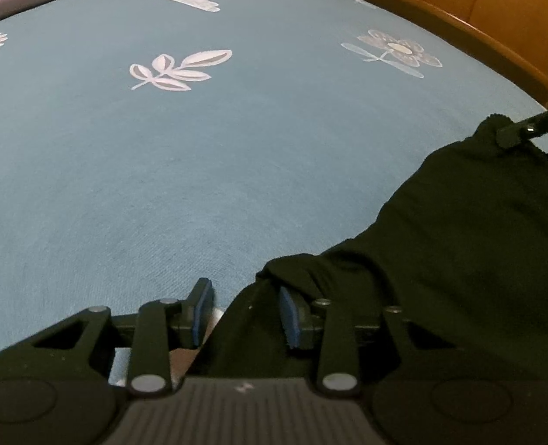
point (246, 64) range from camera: 0.313 metres.
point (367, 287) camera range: 0.158 metres.
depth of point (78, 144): 0.198 metres.
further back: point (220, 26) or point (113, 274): Point (220, 26).
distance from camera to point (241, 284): 0.163 metres.
